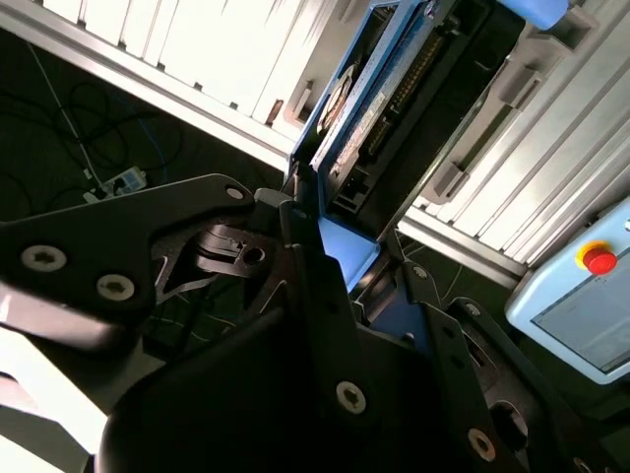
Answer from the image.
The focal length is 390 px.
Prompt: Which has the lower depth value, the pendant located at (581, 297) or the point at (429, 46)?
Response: The point at (429, 46).

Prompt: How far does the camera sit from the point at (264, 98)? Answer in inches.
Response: 15.7 in.

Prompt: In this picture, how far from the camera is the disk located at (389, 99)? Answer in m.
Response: 0.120 m.

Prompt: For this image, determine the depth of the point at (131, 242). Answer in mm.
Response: 76 mm.

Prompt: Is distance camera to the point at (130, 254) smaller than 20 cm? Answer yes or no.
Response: Yes.

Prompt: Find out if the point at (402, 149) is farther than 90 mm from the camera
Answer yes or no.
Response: Yes.

